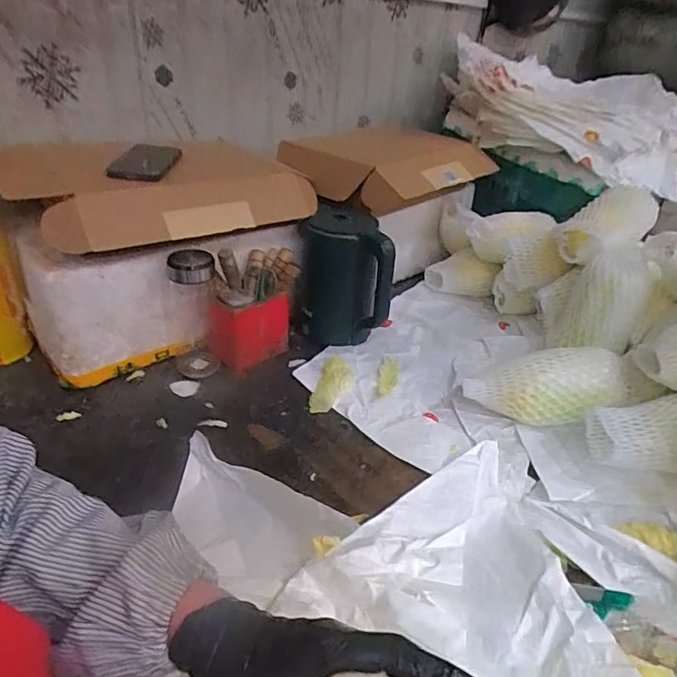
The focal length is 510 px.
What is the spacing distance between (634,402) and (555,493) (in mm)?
194

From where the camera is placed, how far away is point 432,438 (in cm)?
74.8

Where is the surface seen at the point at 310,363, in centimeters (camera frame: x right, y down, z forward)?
(-4.8, 4.3, 87.5)

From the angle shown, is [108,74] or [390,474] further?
[108,74]

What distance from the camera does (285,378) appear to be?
843mm

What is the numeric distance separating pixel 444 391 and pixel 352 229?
0.30m

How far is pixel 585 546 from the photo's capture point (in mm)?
609

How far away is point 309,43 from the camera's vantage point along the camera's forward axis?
1.08 meters

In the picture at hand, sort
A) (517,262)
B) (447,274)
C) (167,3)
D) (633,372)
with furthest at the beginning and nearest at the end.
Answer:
(447,274), (517,262), (167,3), (633,372)

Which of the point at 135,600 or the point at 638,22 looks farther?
the point at 638,22

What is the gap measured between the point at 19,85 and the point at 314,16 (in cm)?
56.0

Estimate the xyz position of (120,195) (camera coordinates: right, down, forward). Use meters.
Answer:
(-0.306, -0.202, 0.724)

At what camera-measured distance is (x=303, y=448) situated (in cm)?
71.2

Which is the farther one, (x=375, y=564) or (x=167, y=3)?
(x=167, y=3)

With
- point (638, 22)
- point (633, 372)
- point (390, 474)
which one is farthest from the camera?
point (638, 22)

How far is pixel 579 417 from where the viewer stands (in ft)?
2.48

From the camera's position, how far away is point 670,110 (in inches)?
54.49

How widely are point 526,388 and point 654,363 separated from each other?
0.563 feet

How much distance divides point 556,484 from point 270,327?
1.645 feet

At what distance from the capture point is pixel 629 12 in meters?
1.75

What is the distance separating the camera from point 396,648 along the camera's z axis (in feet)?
0.88

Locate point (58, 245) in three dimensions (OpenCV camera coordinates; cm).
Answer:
(-36.8, -12.2, 67.6)

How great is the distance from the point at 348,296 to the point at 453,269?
0.32 meters
